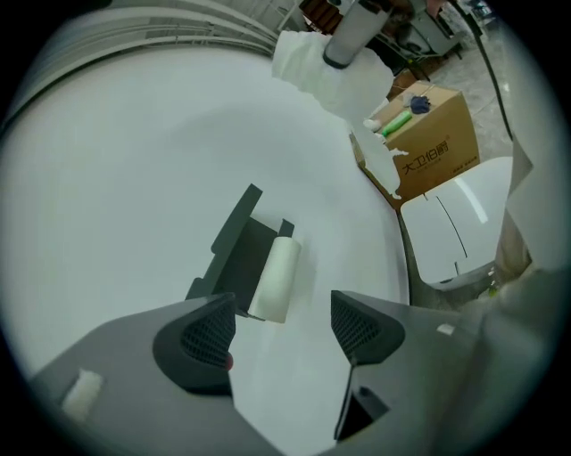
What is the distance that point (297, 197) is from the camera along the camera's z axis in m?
0.35

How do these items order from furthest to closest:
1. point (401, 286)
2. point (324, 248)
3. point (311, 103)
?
point (311, 103)
point (401, 286)
point (324, 248)

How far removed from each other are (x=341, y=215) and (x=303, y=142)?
0.34 meters

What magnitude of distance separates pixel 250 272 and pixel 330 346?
0.875 feet

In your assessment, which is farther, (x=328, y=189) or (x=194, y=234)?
(x=328, y=189)

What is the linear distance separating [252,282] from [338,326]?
0.569 feet

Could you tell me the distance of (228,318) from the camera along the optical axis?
0.07 metres

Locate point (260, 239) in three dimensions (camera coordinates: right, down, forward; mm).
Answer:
(-49, 23, 249)

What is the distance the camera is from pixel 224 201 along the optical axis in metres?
0.24

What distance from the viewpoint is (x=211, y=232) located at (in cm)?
21.1

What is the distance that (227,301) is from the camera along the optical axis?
0.226ft

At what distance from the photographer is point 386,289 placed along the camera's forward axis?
46.0 cm

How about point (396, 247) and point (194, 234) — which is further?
point (396, 247)

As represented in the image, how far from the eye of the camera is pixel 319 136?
24.46 inches

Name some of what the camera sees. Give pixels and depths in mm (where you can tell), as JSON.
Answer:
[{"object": "old roll", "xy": [277, 278], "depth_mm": 167}, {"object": "holder", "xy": [234, 248]}]

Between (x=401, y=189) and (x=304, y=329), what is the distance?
1.00m

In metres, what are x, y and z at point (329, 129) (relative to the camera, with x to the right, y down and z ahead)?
(0.298, -0.667, 0.779)

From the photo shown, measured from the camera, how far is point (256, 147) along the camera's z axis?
0.34 m
